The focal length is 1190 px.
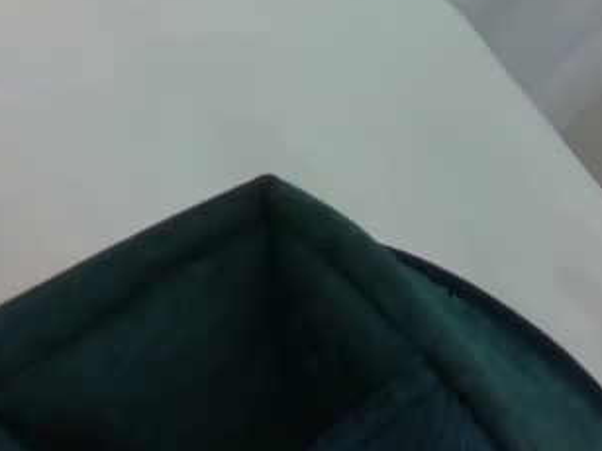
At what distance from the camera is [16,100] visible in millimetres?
474

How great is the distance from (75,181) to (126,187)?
26 millimetres

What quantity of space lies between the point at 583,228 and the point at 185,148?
364mm

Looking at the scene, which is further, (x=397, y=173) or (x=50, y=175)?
(x=397, y=173)

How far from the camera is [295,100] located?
0.637 metres

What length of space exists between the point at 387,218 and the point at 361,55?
0.145 metres

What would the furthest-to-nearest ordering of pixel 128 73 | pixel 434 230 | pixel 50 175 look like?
pixel 434 230
pixel 128 73
pixel 50 175

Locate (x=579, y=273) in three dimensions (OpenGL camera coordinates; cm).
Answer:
(17.4, -3.0, -75.4)

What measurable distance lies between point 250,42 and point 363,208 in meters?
0.111

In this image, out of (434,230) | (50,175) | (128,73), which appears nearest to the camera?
(50,175)

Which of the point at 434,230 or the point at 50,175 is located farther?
the point at 434,230

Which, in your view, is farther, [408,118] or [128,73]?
[408,118]

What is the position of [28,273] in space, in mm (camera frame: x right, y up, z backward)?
(-96, -17, -422)

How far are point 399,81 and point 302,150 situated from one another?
0.158 metres

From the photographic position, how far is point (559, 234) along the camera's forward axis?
2.534 feet

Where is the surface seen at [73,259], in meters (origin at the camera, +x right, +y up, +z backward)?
(-0.084, -0.013, -0.443)

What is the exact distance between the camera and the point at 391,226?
2.052ft

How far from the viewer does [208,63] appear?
597mm

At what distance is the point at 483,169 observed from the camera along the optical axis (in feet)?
2.470

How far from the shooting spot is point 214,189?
21.01 inches

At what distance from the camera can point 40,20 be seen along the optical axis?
1.697 ft

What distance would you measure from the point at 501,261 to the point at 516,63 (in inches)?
22.48

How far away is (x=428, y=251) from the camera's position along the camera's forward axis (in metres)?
0.635
